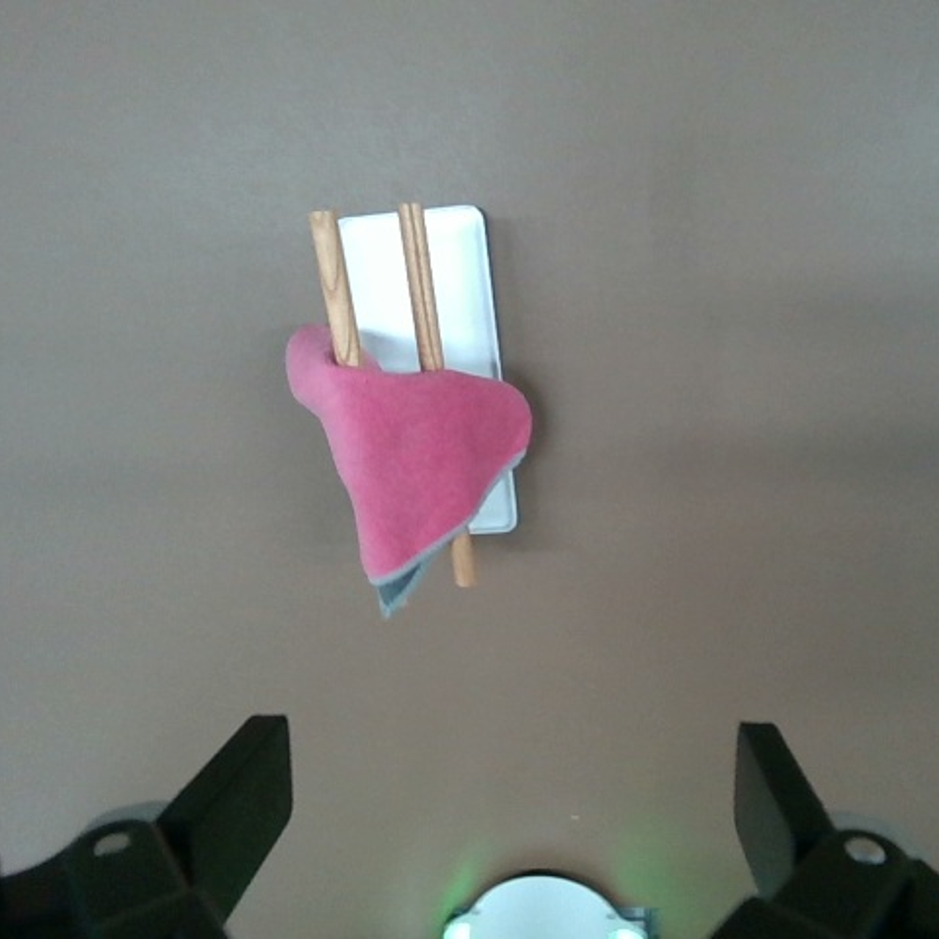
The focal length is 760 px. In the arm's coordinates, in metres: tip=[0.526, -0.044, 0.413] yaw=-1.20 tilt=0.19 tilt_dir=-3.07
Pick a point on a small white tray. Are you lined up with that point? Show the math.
Small white tray: at (458, 225)
Going straight down, the gripper lands at: (578, 411)
Error right in the image: about -0.080 m
Error up in the image: about 0.133 m
Image right, in the arm's axes = (cos(yaw), sin(yaw)) = (cos(-1.20), sin(-1.20)) = (0.362, -0.932)
Image up, in the arm's axes = (-sin(yaw), cos(yaw)) = (0.932, 0.362)
Move = error right * image right + error up * image up = -0.080 * (0.362, -0.932) + 0.133 * (0.932, 0.362) = (0.095, 0.123) m
Goal = tip + move = (0.526, -0.044) + (0.095, 0.123) = (0.621, 0.079) m
Length of the move = sqrt(0.095^2 + 0.123^2) = 0.155 m
Lined up (within 0.02 m)? 0.155 >= 0.02, so no
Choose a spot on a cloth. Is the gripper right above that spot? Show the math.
Cloth: at (423, 441)
Going straight down, the gripper lands at: (578, 411)
Error right in the image: about -0.088 m
Error up in the image: about 0.005 m, after correcting for the viewing angle (in raw pixels, the point is below the landing spot)
Image right, in the arm's axes = (cos(yaw), sin(yaw)) = (cos(-1.20), sin(-1.20)) = (0.362, -0.932)
Image up, in the arm's axes = (-sin(yaw), cos(yaw)) = (0.932, 0.362)
Move = error right * image right + error up * image up = -0.088 * (0.362, -0.932) + 0.005 * (0.932, 0.362) = (-0.027, 0.084) m
Goal = tip + move = (0.526, -0.044) + (-0.027, 0.084) = (0.499, 0.040) m
Length of the move = sqrt((-0.027)^2 + 0.084^2) = 0.088 m
Lined up (within 0.02 m)? 0.088 >= 0.02, so no
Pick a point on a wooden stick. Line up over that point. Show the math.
Wooden stick: at (335, 288)
Going straight down, the gripper lands at: (578, 411)
Error right in the image: about -0.140 m
Error up in the image: about 0.094 m
Image right, in the arm's axes = (cos(yaw), sin(yaw)) = (cos(-1.20), sin(-1.20)) = (0.362, -0.932)
Image up, in the arm's axes = (-sin(yaw), cos(yaw)) = (0.932, 0.362)
Move = error right * image right + error up * image up = -0.140 * (0.362, -0.932) + 0.094 * (0.932, 0.362) = (0.037, 0.165) m
Goal = tip + move = (0.526, -0.044) + (0.037, 0.165) = (0.563, 0.121) m
Length of the move = sqrt(0.037^2 + 0.165^2) = 0.169 m
Lined up before moving (within 0.02 m)? 0.169 >= 0.02, so no
